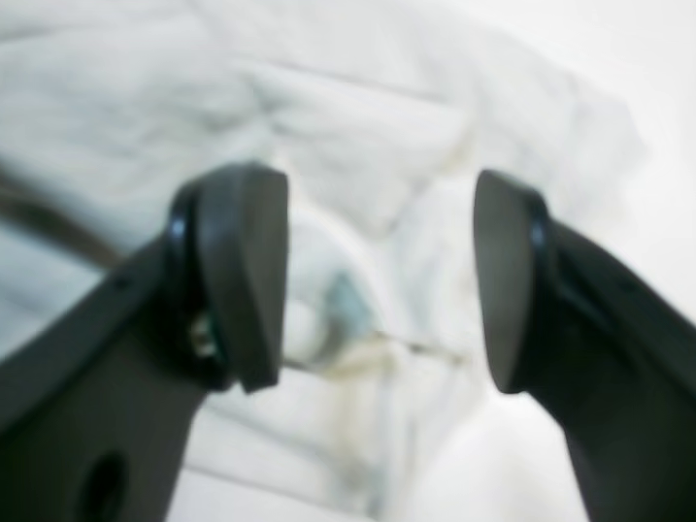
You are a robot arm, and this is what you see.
Q1. Let me know whether the surface at column 676, row 12 is farther from the camera than 17 cm.
A1. yes

Q2. Give me the range from the camera to the surface at column 312, row 453. A rough figure will do.
A2. 20 cm

Q3. Can you tell me which is farther away, the surface at column 676, row 357 or the surface at column 647, row 126?
A3. the surface at column 647, row 126

